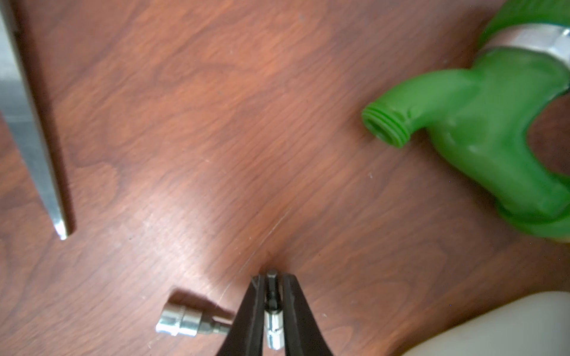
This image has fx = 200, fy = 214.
The distance between the lens and the wood-grain desktop at pixel 185,123 is 8.0 cm.
In this image, the depth of the surface at 219,168 is roughly 8.5 cm.
The surface at 91,192 lies at roughly 8.1 cm from the camera.
From the lens, the surface at 194,111 is about 8.0 cm away.
The distance from the camera to the surface at 459,25 comes out to 8.5 cm.
